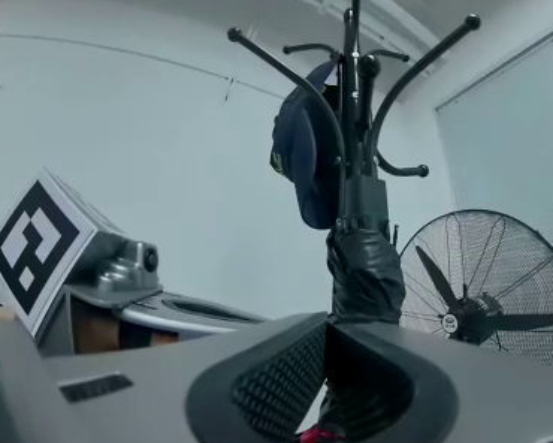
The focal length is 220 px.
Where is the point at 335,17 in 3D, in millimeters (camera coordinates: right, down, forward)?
(335, -1378, 1139)

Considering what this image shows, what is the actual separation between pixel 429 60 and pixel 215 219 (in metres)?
0.915

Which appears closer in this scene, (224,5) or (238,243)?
(238,243)

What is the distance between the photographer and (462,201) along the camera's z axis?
110.3 cm

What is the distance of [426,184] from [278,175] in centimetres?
106.2

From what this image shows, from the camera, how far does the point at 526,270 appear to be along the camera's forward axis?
403 mm

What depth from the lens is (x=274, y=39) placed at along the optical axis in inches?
50.62

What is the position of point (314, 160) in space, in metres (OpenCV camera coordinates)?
(0.040, -0.065, 0.235)

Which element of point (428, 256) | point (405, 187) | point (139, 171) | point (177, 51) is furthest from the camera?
point (405, 187)

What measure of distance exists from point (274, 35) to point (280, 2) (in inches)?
12.90

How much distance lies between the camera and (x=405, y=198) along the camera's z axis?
52.02 inches

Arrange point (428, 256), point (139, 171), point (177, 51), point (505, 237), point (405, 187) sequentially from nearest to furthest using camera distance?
point (505, 237) → point (428, 256) → point (139, 171) → point (177, 51) → point (405, 187)

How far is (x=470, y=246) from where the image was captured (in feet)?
2.021

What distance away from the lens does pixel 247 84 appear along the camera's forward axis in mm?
1166

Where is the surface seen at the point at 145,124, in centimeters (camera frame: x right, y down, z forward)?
(-62.5, -42.9, 96.4)

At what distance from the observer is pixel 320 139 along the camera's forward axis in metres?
0.272

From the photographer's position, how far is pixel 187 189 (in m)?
0.969

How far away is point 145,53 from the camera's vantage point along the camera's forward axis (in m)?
1.018

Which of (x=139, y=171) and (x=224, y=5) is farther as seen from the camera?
(x=224, y=5)

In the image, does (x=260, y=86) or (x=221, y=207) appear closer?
(x=221, y=207)

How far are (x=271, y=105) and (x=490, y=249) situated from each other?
1.244 metres

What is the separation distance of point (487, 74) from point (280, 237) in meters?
1.643

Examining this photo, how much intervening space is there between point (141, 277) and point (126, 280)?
0.058ft
